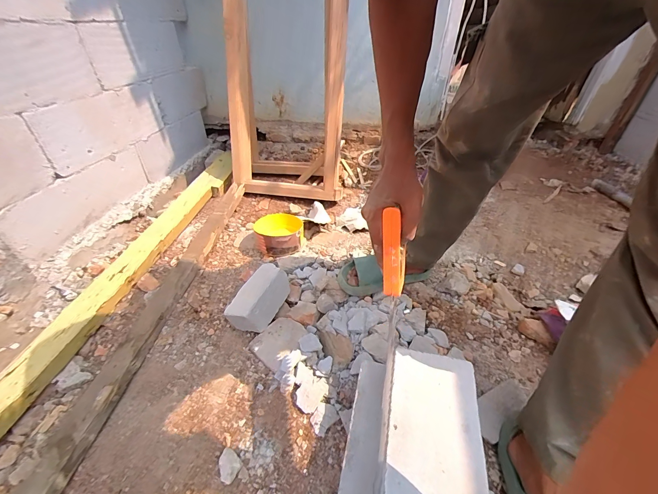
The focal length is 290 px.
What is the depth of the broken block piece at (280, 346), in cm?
73.9
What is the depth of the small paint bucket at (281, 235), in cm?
106.9
